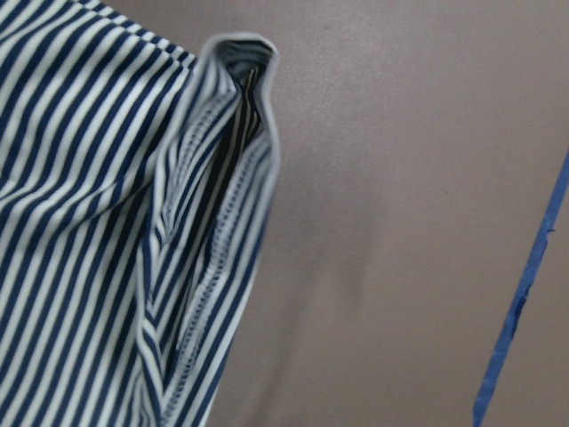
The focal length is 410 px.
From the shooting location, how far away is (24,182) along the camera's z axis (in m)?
0.151

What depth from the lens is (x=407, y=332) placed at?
0.699ft

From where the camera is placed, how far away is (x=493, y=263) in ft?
0.765

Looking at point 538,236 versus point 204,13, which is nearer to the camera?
point 204,13

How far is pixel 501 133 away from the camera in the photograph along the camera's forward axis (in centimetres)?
23.5

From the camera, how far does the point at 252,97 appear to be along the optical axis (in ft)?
0.593

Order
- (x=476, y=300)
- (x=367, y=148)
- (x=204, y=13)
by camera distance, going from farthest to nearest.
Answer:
1. (x=476, y=300)
2. (x=367, y=148)
3. (x=204, y=13)

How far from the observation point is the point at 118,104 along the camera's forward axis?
15.9 centimetres

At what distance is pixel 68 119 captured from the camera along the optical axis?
15.2 centimetres

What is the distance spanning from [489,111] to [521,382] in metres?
0.158

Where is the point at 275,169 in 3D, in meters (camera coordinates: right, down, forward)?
(-0.005, -0.019, 0.186)

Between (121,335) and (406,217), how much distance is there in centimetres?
14.5

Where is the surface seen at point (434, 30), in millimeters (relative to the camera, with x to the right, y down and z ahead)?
(79, -97, 219)

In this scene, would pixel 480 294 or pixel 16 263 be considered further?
pixel 480 294

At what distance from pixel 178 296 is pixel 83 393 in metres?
0.050

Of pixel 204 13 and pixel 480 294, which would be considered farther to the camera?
pixel 480 294

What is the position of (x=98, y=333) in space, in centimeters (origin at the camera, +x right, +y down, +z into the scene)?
(-7.3, 4.7, 16.1)

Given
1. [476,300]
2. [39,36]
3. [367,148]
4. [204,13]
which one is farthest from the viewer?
[476,300]

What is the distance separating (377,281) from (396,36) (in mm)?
126

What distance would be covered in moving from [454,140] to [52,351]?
213 mm

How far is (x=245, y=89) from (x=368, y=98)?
0.210ft

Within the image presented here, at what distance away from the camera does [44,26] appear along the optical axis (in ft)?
0.493

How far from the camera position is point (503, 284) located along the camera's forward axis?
0.773ft
